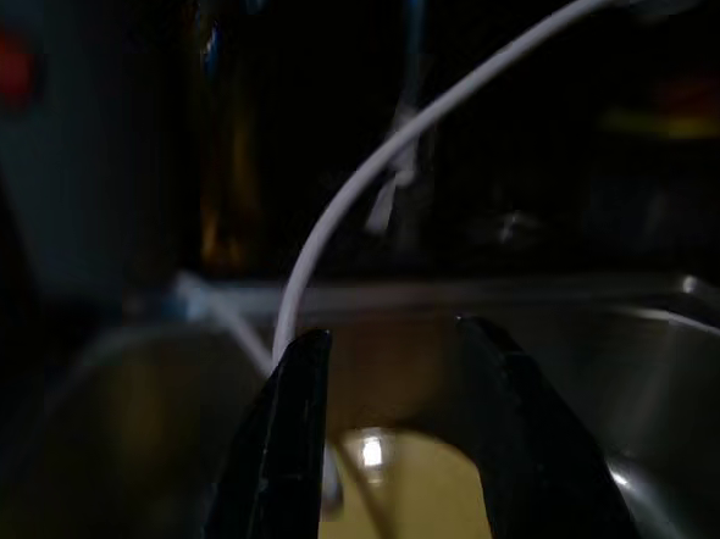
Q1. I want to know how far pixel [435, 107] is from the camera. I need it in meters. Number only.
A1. 0.259

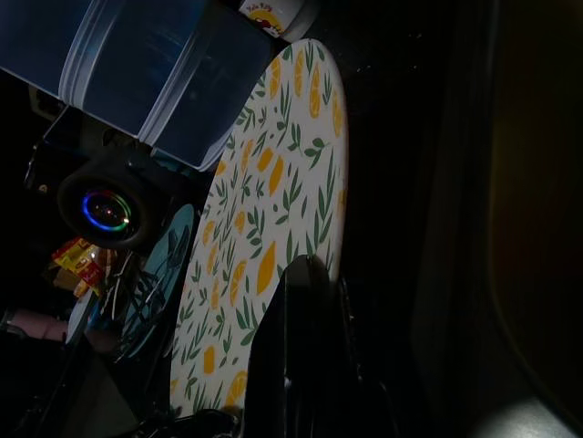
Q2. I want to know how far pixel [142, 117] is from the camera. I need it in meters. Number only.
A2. 0.509

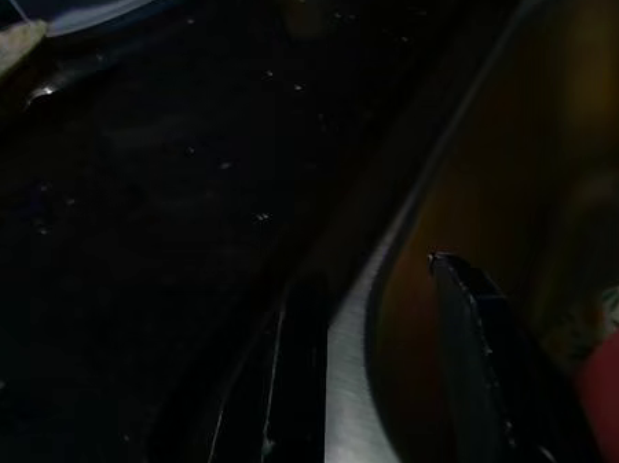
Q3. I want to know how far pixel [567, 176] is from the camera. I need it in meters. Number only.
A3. 0.361

